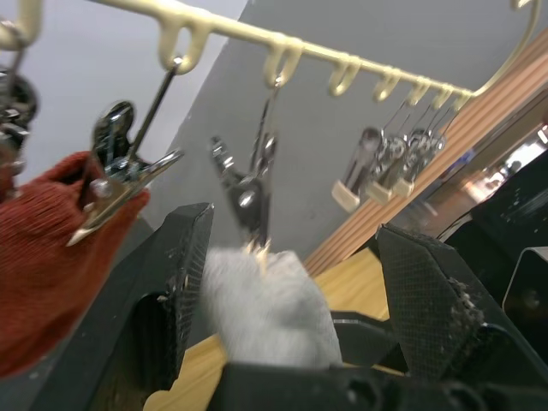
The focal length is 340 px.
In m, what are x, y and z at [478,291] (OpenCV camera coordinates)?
(0.043, 0.018, 0.070)

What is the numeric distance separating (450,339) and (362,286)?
435 millimetres

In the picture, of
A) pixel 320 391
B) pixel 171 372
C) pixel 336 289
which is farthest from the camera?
pixel 336 289

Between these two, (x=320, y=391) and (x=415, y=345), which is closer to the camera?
(x=320, y=391)

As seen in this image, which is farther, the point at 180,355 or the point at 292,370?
the point at 180,355

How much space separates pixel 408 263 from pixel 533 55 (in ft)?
1.775

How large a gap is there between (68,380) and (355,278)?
0.467 meters

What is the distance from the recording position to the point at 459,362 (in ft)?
0.219

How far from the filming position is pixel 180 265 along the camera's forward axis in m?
0.071

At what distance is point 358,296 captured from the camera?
0.462 metres

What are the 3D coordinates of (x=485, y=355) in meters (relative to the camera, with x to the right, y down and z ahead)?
(0.041, 0.029, 0.064)

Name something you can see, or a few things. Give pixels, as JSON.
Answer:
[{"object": "hanging clip", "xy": [249, 185]}]

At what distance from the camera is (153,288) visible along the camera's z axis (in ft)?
0.208

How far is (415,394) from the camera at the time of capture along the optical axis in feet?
0.168

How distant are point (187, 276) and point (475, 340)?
6.0 cm

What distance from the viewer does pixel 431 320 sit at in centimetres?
7.6

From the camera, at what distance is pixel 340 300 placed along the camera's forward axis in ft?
1.418

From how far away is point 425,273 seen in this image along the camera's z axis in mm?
81
